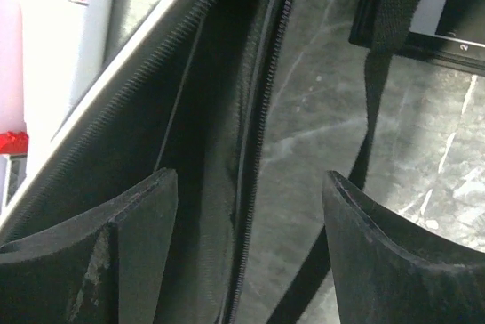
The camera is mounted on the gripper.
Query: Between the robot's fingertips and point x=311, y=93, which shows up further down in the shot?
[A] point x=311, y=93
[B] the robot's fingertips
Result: [B] the robot's fingertips
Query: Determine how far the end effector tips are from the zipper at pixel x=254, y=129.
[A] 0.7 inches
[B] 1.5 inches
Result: [A] 0.7 inches
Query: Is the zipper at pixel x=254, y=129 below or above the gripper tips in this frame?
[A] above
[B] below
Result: [A] above
